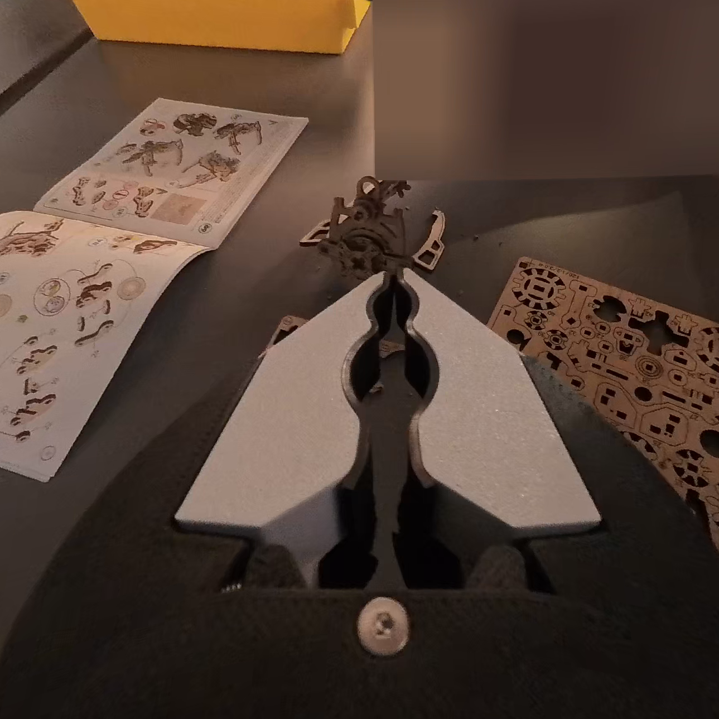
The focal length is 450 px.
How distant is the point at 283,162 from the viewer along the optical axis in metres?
0.330

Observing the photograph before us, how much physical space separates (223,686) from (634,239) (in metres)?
0.303

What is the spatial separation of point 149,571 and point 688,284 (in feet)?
0.951

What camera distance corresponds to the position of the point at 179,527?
7.0 cm

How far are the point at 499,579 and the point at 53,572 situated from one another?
0.059m

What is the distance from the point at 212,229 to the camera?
29.3 centimetres

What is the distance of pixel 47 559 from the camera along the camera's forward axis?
0.203 metres

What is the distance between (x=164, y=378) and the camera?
242 mm

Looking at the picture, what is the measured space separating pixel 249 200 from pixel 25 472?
7.71 inches

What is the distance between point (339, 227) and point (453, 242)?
81 mm

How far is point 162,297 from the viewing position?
0.271 metres

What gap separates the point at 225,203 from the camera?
307mm

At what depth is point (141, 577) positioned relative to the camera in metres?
0.065

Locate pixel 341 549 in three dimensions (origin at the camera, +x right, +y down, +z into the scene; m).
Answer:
(-0.006, 0.074, 0.192)

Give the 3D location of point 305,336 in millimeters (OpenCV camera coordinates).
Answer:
(-12, -6, 104)

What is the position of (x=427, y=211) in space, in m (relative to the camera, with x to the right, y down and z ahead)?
(0.047, -0.102, 0.290)

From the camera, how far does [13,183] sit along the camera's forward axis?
339 mm
